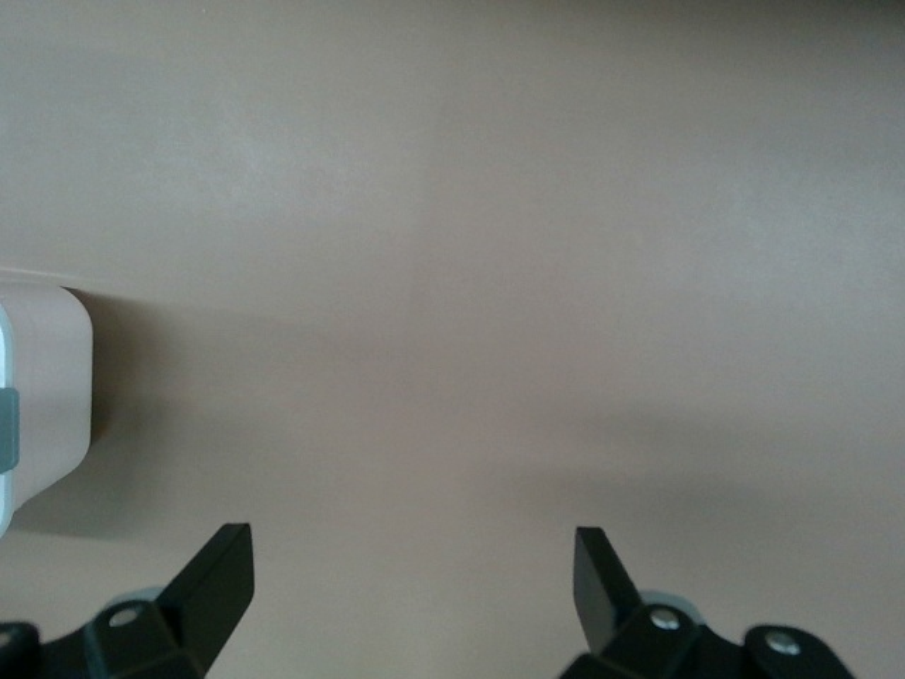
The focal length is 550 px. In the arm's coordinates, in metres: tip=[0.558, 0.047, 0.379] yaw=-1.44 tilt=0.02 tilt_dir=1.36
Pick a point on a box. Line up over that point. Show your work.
Box: pixel (44, 410)
Where the gripper would land: (450, 360)
Gap right in the picture ≈ -0.339 m
Gap up in the picture ≈ -0.026 m
Picture right, in the arm's axes = (cos(yaw), sin(yaw)) = (cos(-1.44), sin(-1.44)) = (0.130, -0.991)
Picture up, in the arm's axes = (-sin(yaw), cos(yaw)) = (0.991, 0.130)
Move = gap right * picture right + gap up * picture up = -0.339 * (0.130, -0.991) + (-0.026) * (0.991, 0.130) = (-0.070, 0.333) m
Target = tip + move = (0.558, 0.047) + (-0.070, 0.333) = (0.488, 0.380) m
Length of the move = sqrt((-0.070)^2 + 0.333^2) = 0.340 m
Lined up before the move (within 0.02 m)? 0.340 >= 0.02, so no
